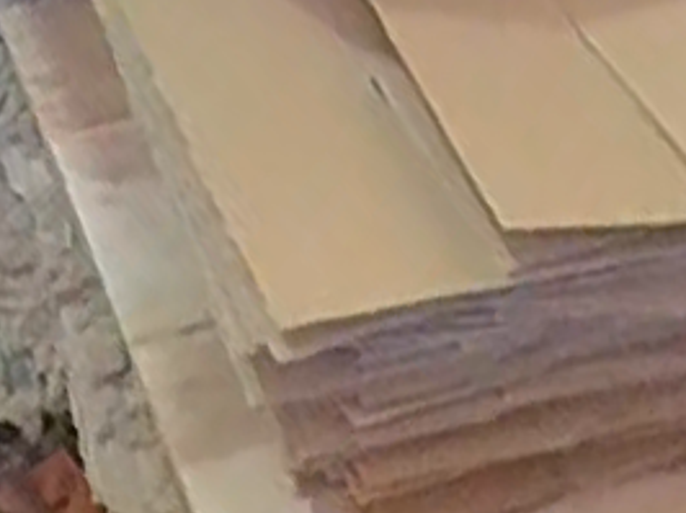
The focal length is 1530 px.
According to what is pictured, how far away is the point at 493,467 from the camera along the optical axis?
57.3 centimetres

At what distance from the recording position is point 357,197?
530mm

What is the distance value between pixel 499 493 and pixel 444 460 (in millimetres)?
35

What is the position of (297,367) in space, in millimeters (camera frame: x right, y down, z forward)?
(-15, 36, 502)

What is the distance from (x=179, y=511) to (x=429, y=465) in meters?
0.111

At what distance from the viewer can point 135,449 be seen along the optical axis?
628 mm

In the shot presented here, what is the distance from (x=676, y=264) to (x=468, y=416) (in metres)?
0.088

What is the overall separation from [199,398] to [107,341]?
53 mm

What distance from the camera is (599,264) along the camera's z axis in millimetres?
517

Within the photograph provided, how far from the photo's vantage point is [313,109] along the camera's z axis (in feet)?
1.818

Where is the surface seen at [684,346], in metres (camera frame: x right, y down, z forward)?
(0.120, 0.033, 0.558)

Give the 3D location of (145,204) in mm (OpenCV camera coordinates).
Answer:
(-86, -23, 668)

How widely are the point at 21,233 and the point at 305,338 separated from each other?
253 millimetres

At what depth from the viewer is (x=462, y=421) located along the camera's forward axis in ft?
1.803

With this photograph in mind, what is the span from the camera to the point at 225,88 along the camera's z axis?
0.550 m

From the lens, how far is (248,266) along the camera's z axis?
1.636ft

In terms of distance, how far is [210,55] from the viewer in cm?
56.0
